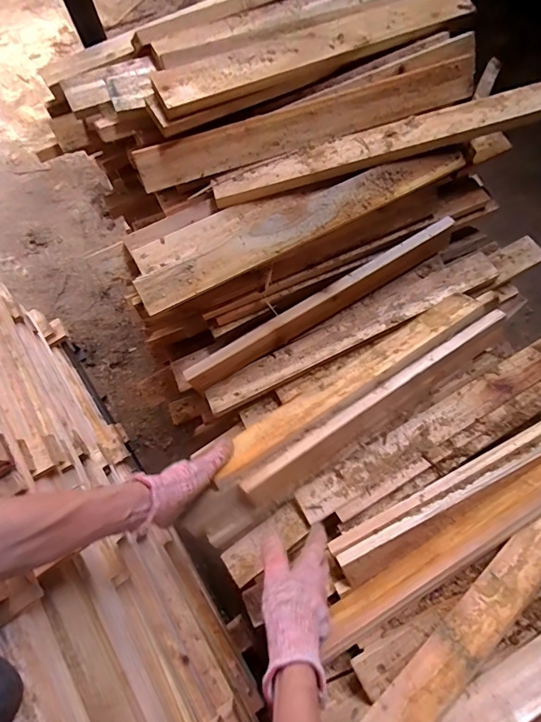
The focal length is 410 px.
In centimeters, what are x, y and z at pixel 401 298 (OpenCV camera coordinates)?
(21.4, -10.1, 66.1)

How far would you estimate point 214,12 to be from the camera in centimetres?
60.8

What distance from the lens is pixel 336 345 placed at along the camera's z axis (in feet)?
2.123

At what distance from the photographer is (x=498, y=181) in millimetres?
1300

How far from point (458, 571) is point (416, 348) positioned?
0.309 m

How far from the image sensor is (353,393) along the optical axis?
577 millimetres

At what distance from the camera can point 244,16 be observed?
0.615m

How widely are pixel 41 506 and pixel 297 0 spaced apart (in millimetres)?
794

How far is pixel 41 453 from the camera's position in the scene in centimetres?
60.9

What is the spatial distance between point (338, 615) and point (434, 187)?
0.639m

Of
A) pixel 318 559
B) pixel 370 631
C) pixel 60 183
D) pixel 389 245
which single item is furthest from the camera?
pixel 60 183

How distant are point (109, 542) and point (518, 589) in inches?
22.70

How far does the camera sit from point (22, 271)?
1246mm

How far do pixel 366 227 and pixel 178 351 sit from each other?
0.380m

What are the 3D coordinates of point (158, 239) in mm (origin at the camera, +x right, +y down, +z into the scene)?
(-157, -170, 568)

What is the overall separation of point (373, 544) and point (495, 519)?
17.1 cm

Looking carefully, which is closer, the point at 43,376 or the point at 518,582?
the point at 518,582

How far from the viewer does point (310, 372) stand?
65.6 centimetres

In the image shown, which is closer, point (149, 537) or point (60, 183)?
point (149, 537)

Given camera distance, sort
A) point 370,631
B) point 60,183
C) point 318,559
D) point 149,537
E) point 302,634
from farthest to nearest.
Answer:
1. point 60,183
2. point 149,537
3. point 370,631
4. point 318,559
5. point 302,634

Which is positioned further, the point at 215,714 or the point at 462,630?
the point at 215,714

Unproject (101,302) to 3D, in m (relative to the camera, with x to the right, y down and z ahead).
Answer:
(-0.507, -0.174, 1.216)

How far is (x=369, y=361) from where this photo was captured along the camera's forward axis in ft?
1.976
